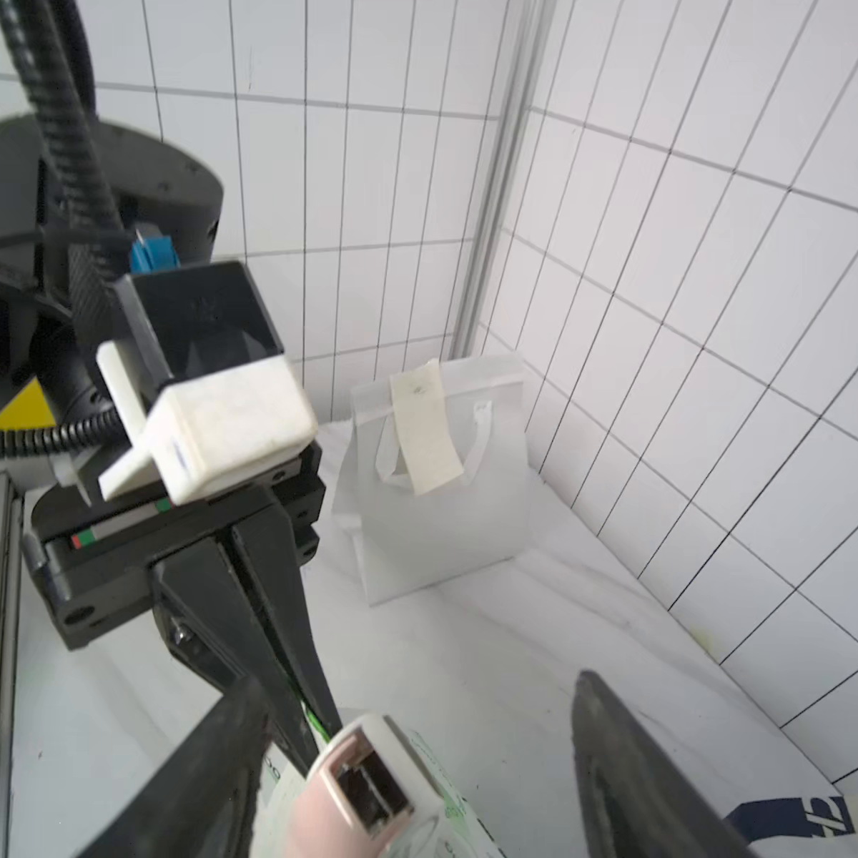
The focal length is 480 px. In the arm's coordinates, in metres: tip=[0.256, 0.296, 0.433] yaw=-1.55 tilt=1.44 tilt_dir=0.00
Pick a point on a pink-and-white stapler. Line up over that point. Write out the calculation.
Pink-and-white stapler: pixel (363, 795)
Spot straight below the gripper: (384, 803)
Gap right in the picture ≈ -0.005 m
Gap up in the picture ≈ 0.002 m
Picture right, in the arm's axes = (cos(yaw), sin(yaw)) = (cos(-1.55), sin(-1.55)) = (0.021, -1.000)
Picture up, in the arm's axes = (-sin(yaw), cos(yaw)) = (1.000, 0.021)
Move = gap right × picture right + gap up × picture up = -0.005 × (0.021, -1.000) + 0.002 × (1.000, 0.021) = (0.002, 0.005) m
New position = tip + move = (0.256, 0.296) + (0.002, 0.005) = (0.258, 0.301) m
Length of the move = √(0.002² + 0.005²) = 0.005 m
Lined up already (within 0.02 m)? 0.005 < 0.02, so yes
